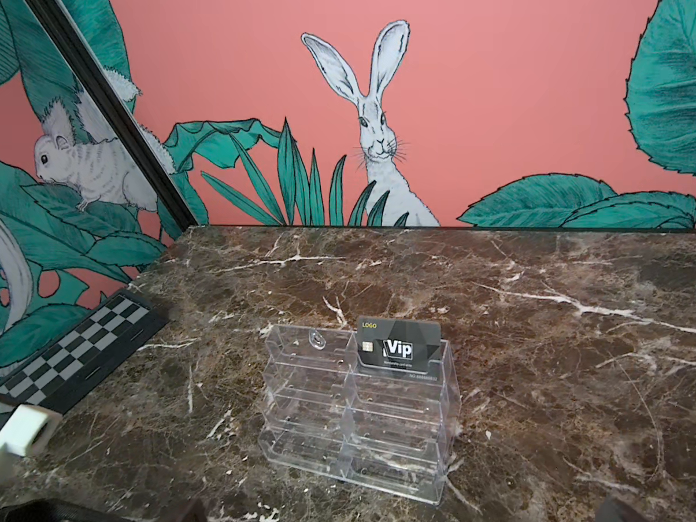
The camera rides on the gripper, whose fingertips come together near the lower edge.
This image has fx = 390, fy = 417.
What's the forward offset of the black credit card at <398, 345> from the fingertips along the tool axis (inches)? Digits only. 9.9
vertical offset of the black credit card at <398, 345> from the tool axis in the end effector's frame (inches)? down: 4.7
